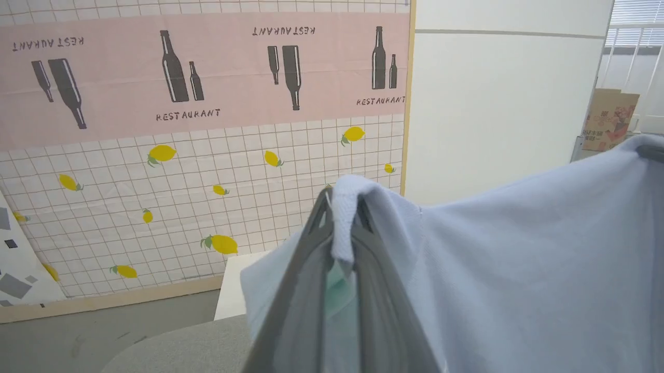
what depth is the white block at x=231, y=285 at 80.5 centimeters
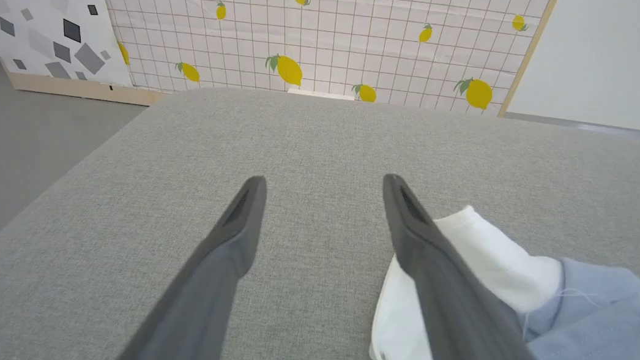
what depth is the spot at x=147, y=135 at 35.3 centimeters
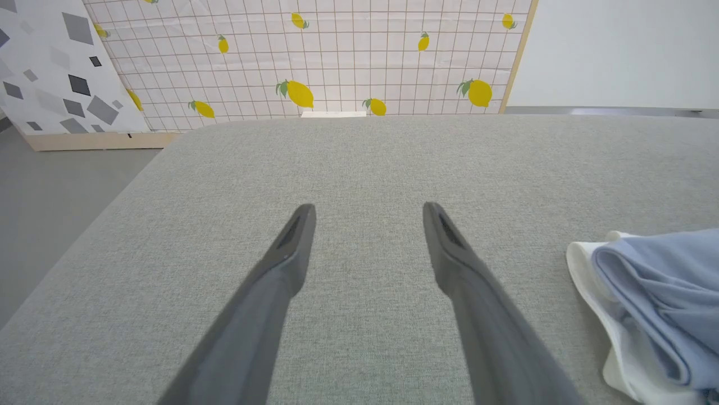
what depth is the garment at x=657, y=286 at 15.5 centimeters
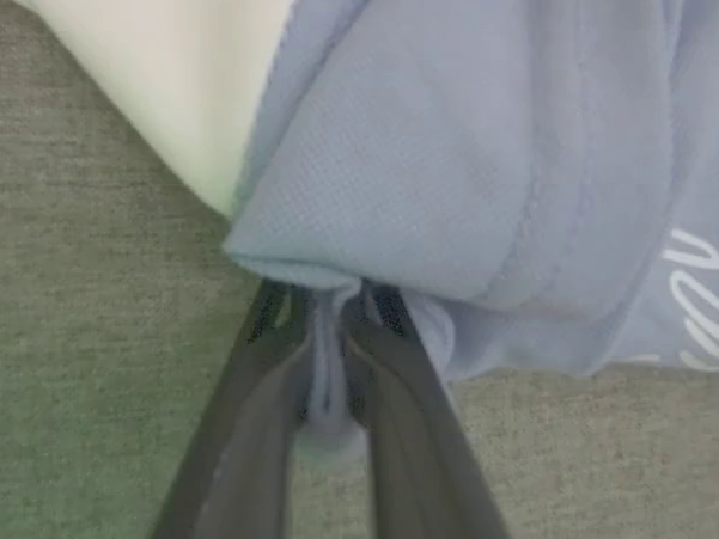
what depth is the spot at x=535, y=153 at 8.4 centimeters
